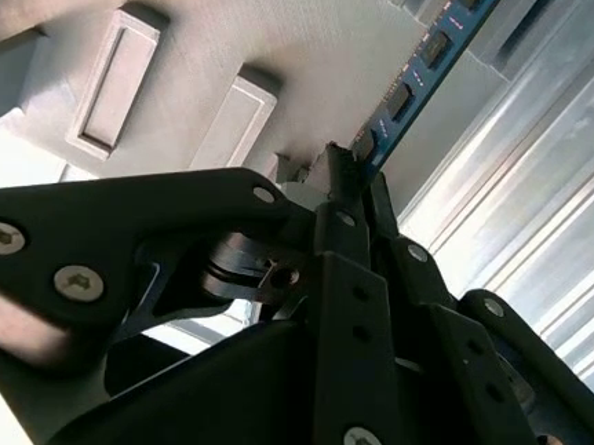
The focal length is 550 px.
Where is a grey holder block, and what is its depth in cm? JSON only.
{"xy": [132, 37], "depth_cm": 19.4}
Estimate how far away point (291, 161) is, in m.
0.23
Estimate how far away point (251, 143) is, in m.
0.21
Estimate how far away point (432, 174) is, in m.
0.24
